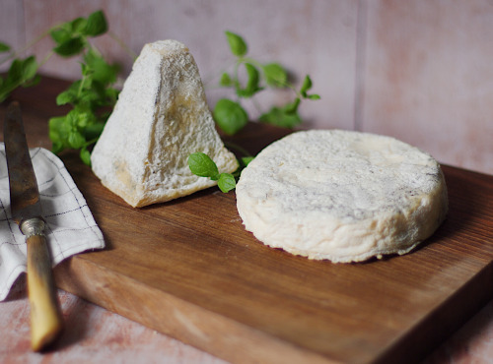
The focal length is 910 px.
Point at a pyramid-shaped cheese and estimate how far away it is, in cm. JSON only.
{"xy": [158, 129], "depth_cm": 56.5}
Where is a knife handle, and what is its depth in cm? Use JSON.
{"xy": [40, 287], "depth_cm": 47.1}
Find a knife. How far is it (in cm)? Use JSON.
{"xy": [32, 233], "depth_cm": 51.8}
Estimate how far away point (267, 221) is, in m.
0.510
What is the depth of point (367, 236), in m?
0.497
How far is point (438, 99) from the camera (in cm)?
70.6
